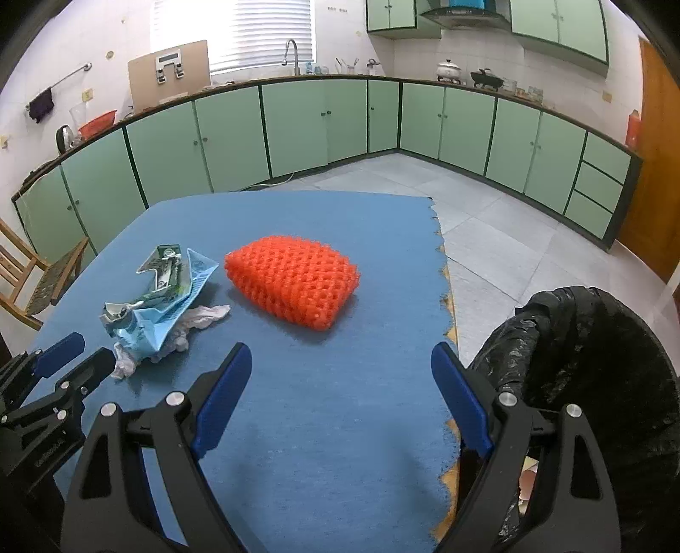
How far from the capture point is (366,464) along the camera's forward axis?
0.129m

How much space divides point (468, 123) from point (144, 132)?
2.236 metres

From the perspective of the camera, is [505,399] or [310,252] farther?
[310,252]

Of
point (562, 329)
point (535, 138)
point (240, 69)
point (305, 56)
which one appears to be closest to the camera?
point (562, 329)

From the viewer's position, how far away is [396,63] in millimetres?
2162

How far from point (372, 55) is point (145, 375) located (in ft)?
9.993

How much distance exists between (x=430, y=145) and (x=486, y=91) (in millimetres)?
762

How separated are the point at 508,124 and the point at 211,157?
2.048 metres

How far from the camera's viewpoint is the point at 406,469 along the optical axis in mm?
124

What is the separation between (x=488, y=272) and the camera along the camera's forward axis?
3.339 feet

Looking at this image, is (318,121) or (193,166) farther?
(318,121)

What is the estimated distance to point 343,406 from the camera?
161mm

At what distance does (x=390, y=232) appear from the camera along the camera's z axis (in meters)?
0.309

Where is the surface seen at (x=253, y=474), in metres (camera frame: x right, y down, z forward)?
(-0.056, 0.123, 0.123)

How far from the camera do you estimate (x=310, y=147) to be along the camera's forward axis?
173.6 centimetres

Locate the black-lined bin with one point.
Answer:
(595, 362)

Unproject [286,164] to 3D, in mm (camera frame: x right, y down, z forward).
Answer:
(-393, -807, 1702)

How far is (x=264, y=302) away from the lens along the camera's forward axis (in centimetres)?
21.5
